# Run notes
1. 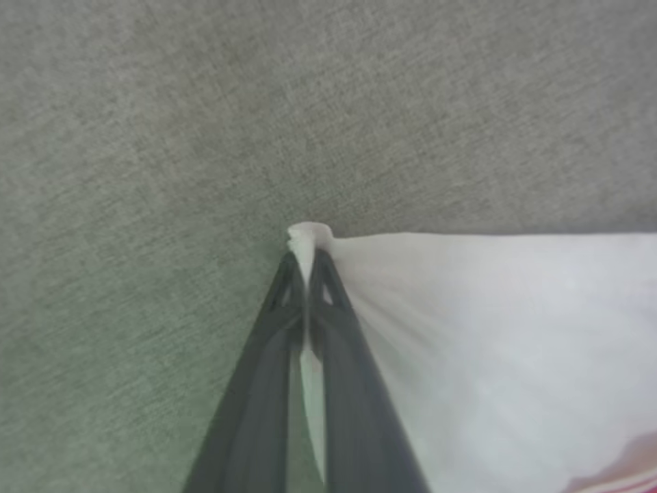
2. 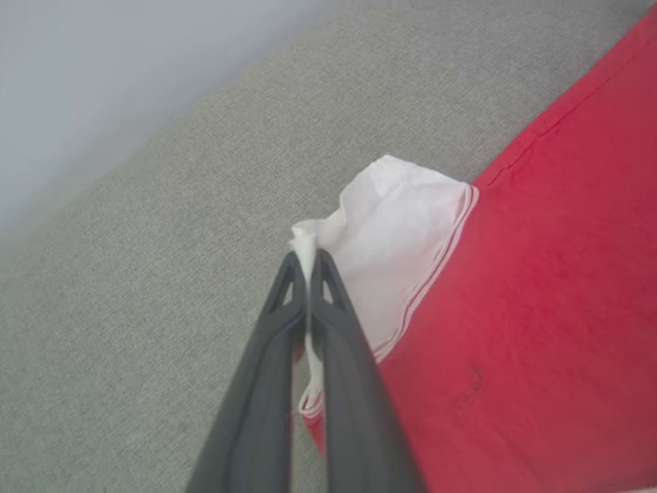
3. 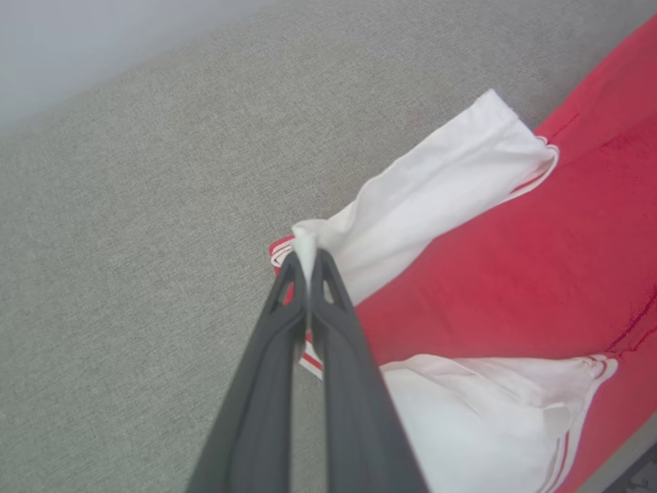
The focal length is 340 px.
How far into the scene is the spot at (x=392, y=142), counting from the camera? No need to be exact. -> 27 cm.
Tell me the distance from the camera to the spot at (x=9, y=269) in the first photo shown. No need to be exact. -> 8 cm.
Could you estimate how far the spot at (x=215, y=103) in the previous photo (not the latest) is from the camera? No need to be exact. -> 32 cm.
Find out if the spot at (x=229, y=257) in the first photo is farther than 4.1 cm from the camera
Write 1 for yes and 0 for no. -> 1
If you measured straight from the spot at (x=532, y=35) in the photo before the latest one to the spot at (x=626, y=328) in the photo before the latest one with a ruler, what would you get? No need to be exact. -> 25 cm.
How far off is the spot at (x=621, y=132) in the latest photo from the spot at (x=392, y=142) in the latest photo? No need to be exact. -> 19 cm.
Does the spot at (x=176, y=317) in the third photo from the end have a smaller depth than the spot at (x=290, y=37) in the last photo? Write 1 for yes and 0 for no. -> 1
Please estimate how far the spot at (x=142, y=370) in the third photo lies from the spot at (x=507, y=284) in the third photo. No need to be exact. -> 25 cm.
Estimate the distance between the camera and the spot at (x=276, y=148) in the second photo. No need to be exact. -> 28 cm.
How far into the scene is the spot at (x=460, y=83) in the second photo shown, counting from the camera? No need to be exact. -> 27 cm.
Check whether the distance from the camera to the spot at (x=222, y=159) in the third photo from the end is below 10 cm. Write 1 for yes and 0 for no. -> 1
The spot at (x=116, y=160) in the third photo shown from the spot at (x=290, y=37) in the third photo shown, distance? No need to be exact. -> 20 cm.
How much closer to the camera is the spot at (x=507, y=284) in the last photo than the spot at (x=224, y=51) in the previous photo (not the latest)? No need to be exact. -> 24 cm.
